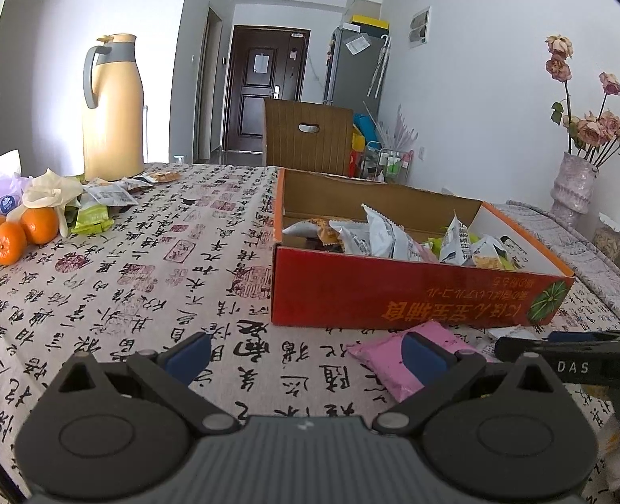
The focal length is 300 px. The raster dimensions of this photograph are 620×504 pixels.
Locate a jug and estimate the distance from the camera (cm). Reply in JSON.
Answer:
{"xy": [113, 109], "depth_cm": 43.4}

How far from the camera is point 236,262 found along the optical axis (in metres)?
0.30

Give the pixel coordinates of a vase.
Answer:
[573,189]

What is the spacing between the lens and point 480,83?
1.16 meters

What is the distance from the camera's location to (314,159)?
1.20 metres

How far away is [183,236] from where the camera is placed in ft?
1.09

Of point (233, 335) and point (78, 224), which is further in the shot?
point (78, 224)

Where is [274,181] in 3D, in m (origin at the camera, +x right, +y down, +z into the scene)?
(-0.068, -0.138, 0.571)

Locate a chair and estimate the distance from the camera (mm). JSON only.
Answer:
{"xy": [309, 133], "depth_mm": 1154}

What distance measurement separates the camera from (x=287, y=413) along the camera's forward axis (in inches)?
6.32

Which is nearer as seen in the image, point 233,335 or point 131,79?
point 233,335

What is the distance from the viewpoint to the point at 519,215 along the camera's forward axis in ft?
2.18

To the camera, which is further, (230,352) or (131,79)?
(131,79)

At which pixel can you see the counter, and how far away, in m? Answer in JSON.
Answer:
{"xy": [153, 273], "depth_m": 0.261}

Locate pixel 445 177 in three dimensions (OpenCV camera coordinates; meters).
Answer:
(0.782, -0.436, 1.567)

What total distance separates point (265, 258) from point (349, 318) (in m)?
0.13

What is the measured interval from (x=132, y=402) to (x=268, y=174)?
0.59 m

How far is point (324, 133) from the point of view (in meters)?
1.18

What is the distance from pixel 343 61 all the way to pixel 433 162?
166.7 cm

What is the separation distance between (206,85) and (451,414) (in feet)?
13.72

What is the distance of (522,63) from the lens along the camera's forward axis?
840mm
